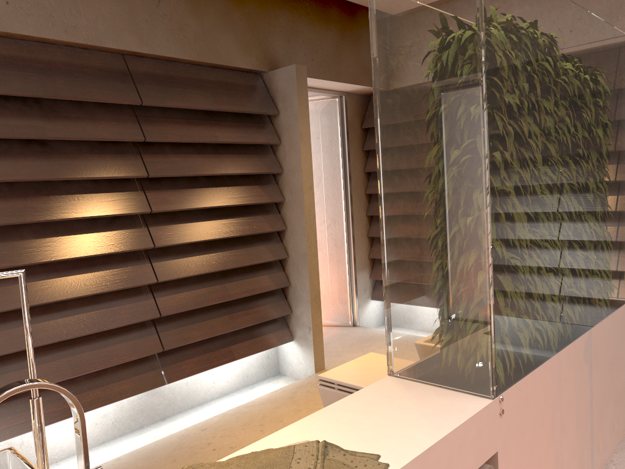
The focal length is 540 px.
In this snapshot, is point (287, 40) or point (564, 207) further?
point (287, 40)

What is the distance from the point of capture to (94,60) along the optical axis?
2778 millimetres

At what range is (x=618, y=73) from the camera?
231cm

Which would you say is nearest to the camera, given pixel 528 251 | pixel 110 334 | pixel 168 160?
pixel 528 251

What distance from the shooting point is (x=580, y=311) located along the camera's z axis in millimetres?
1989

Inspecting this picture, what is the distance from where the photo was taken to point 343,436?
1.32m

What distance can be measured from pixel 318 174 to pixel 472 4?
10.8ft

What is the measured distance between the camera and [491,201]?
57.0 inches

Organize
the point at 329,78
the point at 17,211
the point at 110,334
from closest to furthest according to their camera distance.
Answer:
the point at 17,211 → the point at 110,334 → the point at 329,78

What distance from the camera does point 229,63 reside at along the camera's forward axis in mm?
3343

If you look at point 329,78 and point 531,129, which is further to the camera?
point 329,78

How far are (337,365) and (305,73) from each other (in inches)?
76.9

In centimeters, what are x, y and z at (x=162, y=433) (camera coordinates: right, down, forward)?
(-83, 109, 297)

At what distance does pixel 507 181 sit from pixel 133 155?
80.1 inches

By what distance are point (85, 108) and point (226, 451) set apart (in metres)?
1.82

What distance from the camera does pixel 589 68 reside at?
2.02 m

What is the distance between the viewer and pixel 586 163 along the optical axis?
6.60ft

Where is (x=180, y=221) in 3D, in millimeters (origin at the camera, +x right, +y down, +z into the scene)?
(-751, -71, 3089)

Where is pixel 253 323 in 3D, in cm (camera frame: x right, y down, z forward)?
(-37, 56, 341)

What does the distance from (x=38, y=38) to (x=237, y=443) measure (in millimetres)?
2156

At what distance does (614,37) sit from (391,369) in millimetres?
1700

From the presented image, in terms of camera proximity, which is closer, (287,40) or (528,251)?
(528,251)

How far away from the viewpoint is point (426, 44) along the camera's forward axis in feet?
4.93
